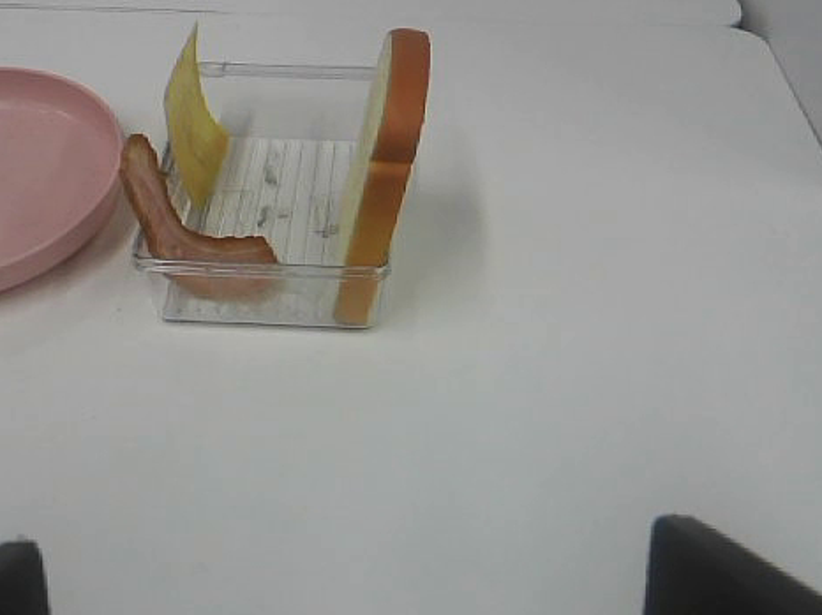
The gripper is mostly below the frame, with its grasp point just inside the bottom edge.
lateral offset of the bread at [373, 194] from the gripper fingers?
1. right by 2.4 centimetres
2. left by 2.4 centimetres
1
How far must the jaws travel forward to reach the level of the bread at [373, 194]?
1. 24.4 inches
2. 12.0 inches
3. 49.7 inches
2
